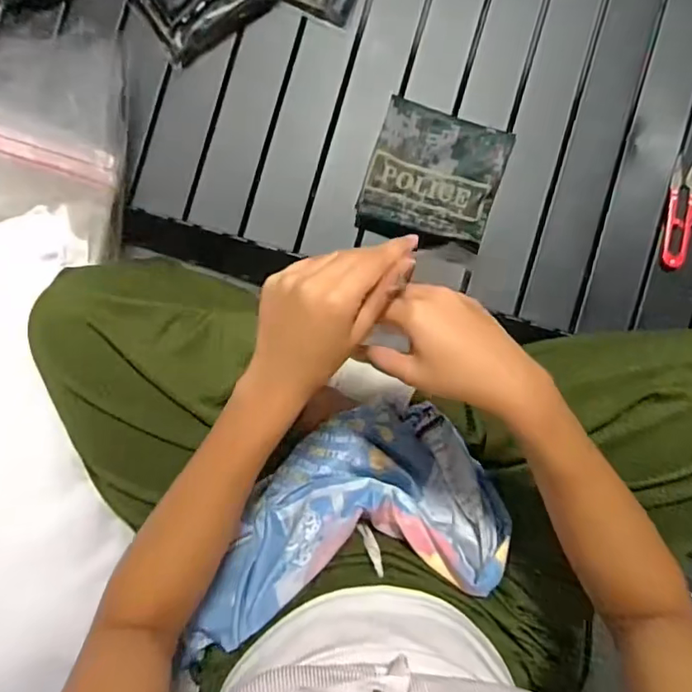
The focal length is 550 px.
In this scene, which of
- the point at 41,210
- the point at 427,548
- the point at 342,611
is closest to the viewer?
the point at 342,611

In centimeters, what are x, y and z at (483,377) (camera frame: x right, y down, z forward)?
(8.6, 2.0, 34.4)

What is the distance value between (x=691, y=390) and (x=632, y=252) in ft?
0.632

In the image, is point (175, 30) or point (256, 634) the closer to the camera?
point (256, 634)

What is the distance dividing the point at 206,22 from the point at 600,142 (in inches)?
16.43

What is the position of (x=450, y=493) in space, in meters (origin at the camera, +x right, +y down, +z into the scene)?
(0.098, 0.139, 0.518)

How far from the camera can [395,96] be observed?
549 mm

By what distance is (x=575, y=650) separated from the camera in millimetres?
591

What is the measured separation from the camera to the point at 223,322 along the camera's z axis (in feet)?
1.513

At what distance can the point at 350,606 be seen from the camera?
0.424 metres

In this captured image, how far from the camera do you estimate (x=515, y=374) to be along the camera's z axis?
349 millimetres

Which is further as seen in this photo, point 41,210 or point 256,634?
point 41,210

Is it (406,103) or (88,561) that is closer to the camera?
(88,561)

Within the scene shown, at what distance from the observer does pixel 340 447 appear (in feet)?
1.666

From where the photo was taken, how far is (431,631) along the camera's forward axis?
1.375 ft

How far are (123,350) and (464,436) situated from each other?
0.327 meters

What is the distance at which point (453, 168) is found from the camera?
0.545 metres

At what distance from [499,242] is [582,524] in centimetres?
29.7

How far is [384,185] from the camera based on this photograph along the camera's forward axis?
54.3 centimetres

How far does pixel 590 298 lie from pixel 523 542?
289 millimetres

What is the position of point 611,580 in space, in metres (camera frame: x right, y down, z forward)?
(0.179, 0.157, 0.369)

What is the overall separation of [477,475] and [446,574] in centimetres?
9.1

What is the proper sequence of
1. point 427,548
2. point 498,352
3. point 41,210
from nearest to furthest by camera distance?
1. point 498,352
2. point 427,548
3. point 41,210
